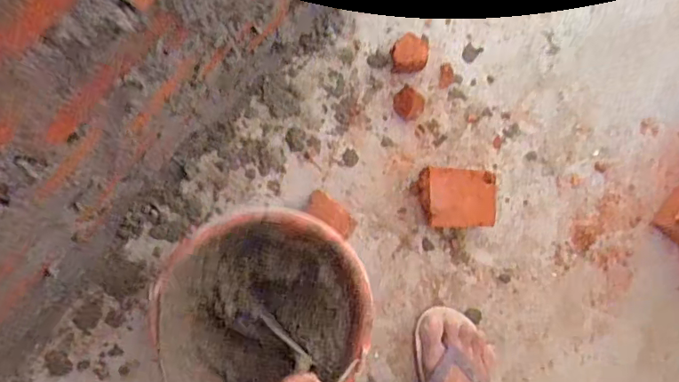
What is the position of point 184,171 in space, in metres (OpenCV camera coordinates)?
(-0.210, -0.027, 0.712)

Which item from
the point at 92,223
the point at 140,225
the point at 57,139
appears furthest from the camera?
the point at 140,225

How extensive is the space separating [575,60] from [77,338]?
789 millimetres

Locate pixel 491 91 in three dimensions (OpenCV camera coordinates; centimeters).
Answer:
(21.3, -13.9, 73.6)

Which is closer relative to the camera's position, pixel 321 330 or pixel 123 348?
pixel 321 330

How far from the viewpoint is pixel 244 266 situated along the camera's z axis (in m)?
0.671

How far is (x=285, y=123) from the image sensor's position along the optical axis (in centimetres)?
72.8

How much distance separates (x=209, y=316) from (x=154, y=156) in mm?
202

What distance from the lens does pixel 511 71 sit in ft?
2.424

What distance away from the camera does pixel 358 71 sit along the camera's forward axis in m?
0.728

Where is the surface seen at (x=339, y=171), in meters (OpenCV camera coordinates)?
(-0.001, -0.028, 0.734)

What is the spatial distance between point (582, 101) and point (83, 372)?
79.2 cm

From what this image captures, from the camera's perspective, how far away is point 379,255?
0.742 metres

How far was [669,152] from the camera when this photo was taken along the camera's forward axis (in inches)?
29.38

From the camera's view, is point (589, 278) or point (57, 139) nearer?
point (57, 139)

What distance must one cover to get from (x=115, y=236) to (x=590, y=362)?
68.9cm

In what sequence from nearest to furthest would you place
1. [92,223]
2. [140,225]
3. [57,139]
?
[57,139]
[92,223]
[140,225]

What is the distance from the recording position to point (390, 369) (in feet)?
2.460

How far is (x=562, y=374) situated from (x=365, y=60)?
0.530 meters

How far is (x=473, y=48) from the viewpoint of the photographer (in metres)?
0.730

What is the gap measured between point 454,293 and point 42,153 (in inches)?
21.96

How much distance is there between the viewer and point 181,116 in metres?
0.597
